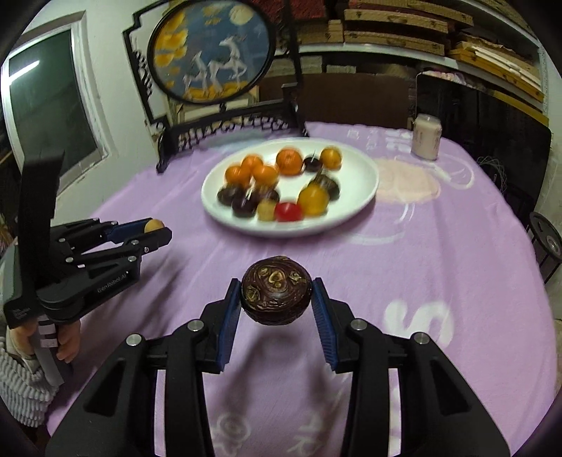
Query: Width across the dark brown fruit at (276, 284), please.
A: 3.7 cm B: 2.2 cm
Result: A
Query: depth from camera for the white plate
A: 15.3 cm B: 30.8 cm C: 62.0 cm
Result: B
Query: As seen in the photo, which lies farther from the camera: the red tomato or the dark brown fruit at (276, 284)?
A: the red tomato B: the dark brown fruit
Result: A
